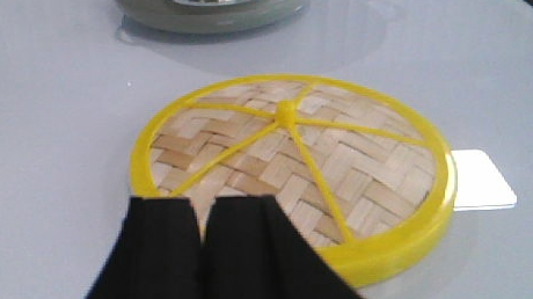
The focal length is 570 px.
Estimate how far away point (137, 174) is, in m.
0.386
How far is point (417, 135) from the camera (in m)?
0.400
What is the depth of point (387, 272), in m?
0.315
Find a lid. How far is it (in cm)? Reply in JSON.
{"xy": [358, 170], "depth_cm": 35.4}
